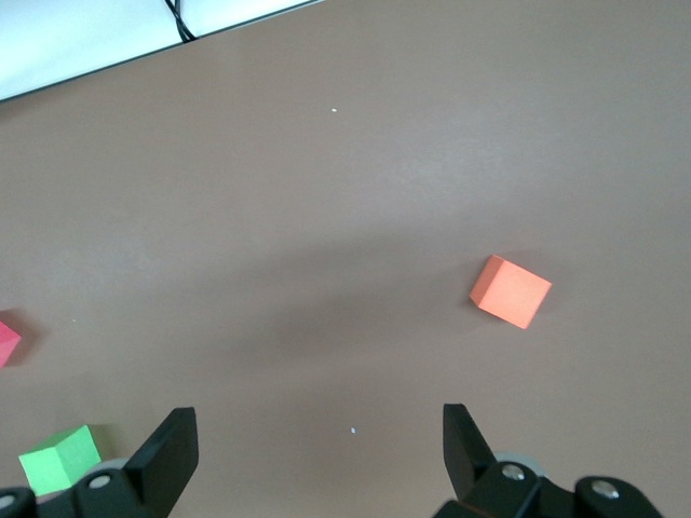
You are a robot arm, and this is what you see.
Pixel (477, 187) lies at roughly 0.523 metres from the camera.
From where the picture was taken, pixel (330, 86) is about 0.525 metres away.
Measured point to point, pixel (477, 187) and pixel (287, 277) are 0.272 metres apart.
